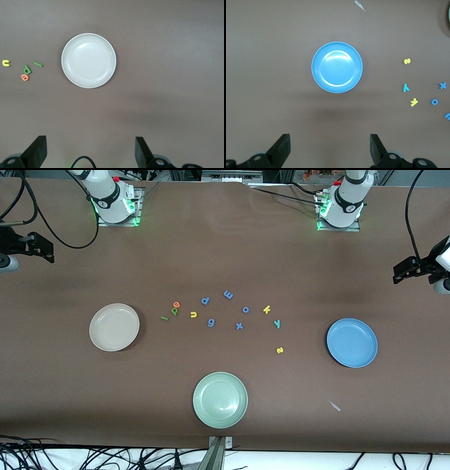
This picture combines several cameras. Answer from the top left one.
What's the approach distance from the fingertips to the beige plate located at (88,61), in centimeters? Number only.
41.9

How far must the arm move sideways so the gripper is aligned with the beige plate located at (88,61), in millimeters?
37 left

